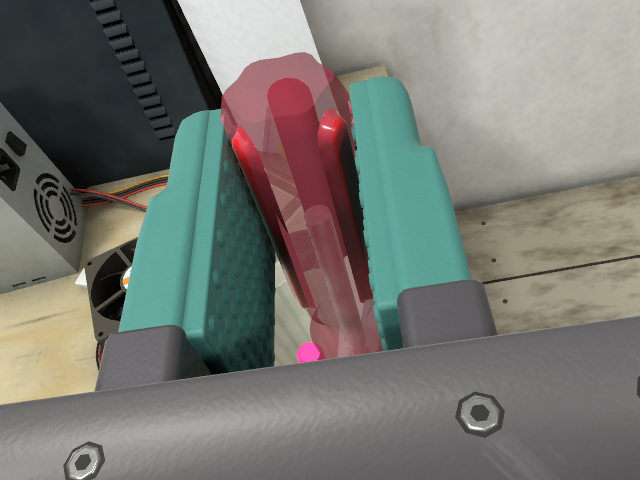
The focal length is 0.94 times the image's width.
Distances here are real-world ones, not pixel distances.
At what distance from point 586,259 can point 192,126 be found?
0.702 m

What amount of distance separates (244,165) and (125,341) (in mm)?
41

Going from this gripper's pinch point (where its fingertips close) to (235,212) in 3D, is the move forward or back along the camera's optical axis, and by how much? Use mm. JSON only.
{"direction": "back", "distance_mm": 20}

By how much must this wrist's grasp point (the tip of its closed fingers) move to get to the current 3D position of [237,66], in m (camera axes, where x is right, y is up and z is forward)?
(-0.066, 0.127, 0.368)

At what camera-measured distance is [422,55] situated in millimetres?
622

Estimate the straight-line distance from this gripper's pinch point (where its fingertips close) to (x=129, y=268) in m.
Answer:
0.344

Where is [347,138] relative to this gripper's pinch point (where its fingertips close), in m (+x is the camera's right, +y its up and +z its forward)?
(0.008, 0.002, -0.020)

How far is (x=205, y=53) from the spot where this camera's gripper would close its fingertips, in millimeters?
419

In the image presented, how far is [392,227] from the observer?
0.088 metres

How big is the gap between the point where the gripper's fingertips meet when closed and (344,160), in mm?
20

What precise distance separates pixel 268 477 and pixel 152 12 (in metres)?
0.512

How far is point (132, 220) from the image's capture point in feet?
1.900

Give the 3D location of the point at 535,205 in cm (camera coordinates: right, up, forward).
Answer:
(28.1, 4.5, 78.8)

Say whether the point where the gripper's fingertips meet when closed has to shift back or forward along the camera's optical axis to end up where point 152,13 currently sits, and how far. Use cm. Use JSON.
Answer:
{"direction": "forward", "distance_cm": 37.6}

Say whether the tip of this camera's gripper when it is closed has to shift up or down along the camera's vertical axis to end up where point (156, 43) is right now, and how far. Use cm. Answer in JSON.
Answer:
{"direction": "up", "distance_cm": 15.4}

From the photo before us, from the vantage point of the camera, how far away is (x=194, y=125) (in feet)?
0.375

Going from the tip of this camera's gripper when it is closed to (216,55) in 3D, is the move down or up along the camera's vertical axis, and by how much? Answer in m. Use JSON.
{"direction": "up", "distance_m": 0.137}

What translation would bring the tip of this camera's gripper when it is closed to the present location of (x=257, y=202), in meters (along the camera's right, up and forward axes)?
(-0.010, -0.009, -0.010)

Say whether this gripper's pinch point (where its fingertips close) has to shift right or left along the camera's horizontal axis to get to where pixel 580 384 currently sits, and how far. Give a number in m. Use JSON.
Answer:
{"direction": "right", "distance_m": 0.029}

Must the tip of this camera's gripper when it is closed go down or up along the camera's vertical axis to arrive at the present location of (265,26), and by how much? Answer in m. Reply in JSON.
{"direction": "up", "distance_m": 0.144}
